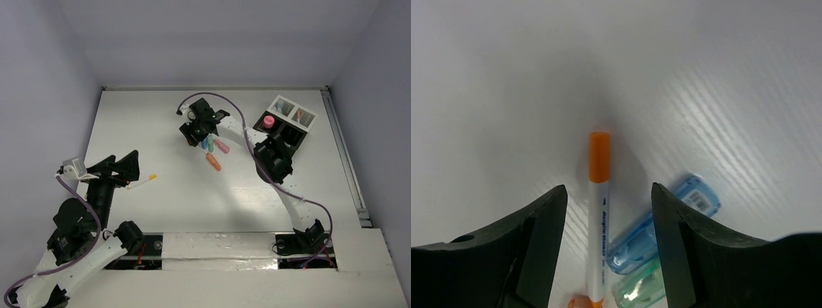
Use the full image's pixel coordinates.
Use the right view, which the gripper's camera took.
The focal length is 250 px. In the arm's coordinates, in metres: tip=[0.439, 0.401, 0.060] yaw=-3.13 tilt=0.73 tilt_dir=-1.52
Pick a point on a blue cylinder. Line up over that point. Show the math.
Blue cylinder: at (639, 247)
Where the gripper would land: (610, 184)
Offset right in the picture ~ 0.019 m
Offset up in the picture ~ -0.042 m
Picture right, in the arm's axes = (cos(yaw), sin(yaw)) = (cos(-3.13), sin(-3.13)) = (-1.000, -0.012)
Picture up, in the arm's axes = (-sin(yaw), cos(yaw)) = (0.012, -1.000)
Move = offset right * picture right + offset up * picture up = 0.019 * (-1.000, -0.012) + (-0.042) * (0.012, -1.000) = (-0.020, 0.042) m
Target = tip + move = (0.439, 0.401) + (-0.020, 0.042) = (0.419, 0.443) m
Distance to move = sqrt((-0.020)**2 + 0.042**2) = 0.047 m
Lined up before the move (within 0.02 m)? 0.047 >= 0.02, so no
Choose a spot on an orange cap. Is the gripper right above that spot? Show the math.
Orange cap: at (599, 158)
Where the gripper would land: (610, 184)
Offset right in the picture ~ -0.006 m
Offset up in the picture ~ 0.017 m
Picture right, in the arm's axes = (cos(yaw), sin(yaw)) = (cos(-3.13), sin(-3.13)) = (-1.000, -0.012)
Picture up, in the arm's axes = (-sin(yaw), cos(yaw)) = (0.012, -1.000)
Move = offset right * picture right + offset up * picture up = -0.006 * (-1.000, -0.012) + 0.017 * (0.012, -1.000) = (0.006, -0.017) m
Target = tip + move = (0.439, 0.401) + (0.006, -0.017) = (0.445, 0.384) m
Distance to move = sqrt(0.006**2 + (-0.017)**2) = 0.018 m
Lined up (within 0.02 m)? 0.018 < 0.02, so yes
